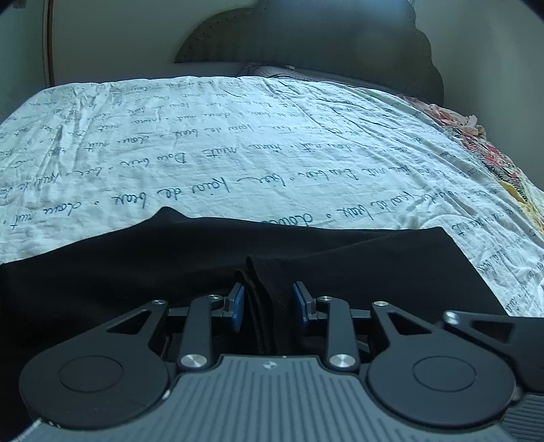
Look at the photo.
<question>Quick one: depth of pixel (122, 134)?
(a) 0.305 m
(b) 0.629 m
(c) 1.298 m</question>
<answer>(a)</answer>
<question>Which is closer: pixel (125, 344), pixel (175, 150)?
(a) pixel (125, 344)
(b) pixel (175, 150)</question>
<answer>(a)</answer>
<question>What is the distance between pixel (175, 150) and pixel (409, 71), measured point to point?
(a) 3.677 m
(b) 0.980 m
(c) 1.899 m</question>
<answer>(c)</answer>
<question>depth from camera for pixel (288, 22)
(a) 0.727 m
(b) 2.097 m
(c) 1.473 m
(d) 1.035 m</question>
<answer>(d)</answer>
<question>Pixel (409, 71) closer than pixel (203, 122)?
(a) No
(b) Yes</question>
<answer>(a)</answer>
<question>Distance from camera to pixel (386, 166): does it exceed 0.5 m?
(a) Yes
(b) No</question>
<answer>(b)</answer>
